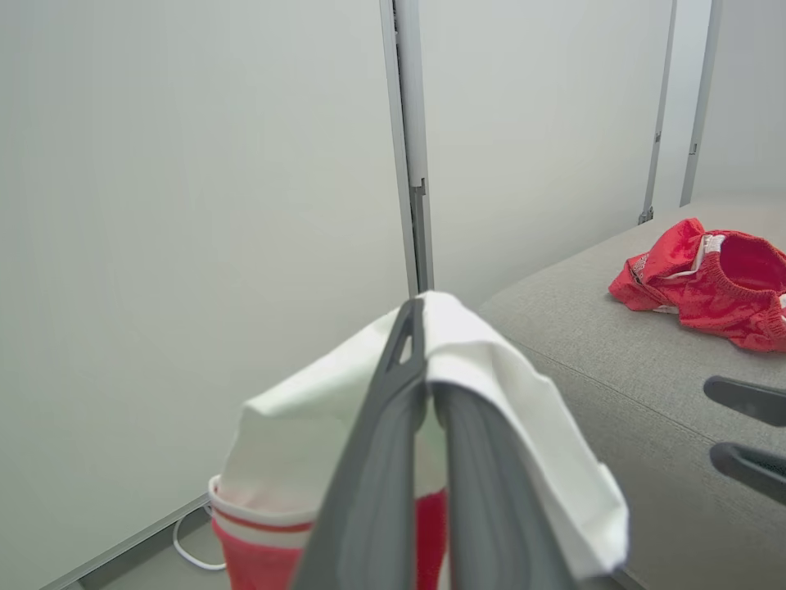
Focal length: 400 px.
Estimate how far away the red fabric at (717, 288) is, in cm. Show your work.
Physical span ~ 12.4 cm
Edge pixels: (703, 331), (737, 232)
Span in pixels = sqrt((737 - 703)**2 + (331 - 232)**2) = 105 px
Depth = focal length * physical span / span in pixels = 400 * 12.4 / 105 = 47.2 cm
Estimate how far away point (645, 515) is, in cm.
40.8
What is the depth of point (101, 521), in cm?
56.0
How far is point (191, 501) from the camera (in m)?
0.666
